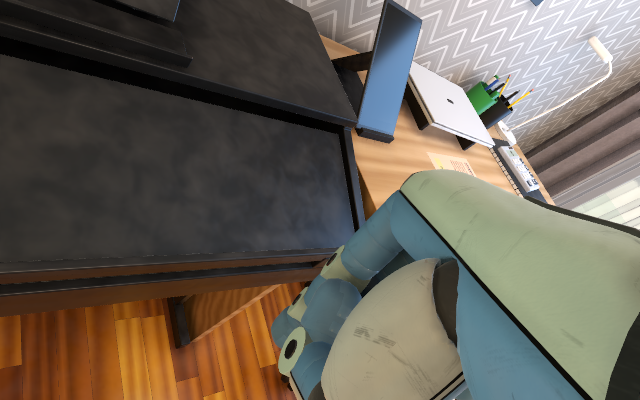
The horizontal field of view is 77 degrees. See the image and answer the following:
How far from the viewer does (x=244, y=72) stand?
1.828ft

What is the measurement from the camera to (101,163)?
1.371ft

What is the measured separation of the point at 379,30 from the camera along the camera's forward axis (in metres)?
0.742

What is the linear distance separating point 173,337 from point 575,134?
6.064 feet

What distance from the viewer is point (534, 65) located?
1.365 metres

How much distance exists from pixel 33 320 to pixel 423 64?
118.7 cm

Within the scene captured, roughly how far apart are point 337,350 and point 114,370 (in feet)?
3.611

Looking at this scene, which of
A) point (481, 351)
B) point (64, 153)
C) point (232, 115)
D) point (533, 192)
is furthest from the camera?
point (533, 192)

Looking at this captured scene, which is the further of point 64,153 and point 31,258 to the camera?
point 64,153

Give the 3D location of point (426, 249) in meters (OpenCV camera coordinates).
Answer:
(0.024, 0.011, 0.090)

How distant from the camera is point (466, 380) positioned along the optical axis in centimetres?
6.8

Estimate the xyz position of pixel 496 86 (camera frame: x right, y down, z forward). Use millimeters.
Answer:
(611, -393, 1406)

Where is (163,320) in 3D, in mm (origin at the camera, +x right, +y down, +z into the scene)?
(-433, 333, 1122)

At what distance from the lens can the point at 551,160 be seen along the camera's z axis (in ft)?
6.411

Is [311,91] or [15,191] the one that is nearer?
[15,191]

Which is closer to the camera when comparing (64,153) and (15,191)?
(15,191)

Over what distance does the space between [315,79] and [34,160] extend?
1.406ft

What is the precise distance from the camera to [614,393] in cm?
4.3

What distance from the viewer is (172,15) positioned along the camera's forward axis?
48.9 centimetres

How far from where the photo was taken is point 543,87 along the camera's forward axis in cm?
152.6

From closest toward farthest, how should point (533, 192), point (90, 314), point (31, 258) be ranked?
point (31, 258) → point (90, 314) → point (533, 192)

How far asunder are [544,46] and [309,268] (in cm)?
113.8

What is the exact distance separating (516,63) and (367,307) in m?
1.462
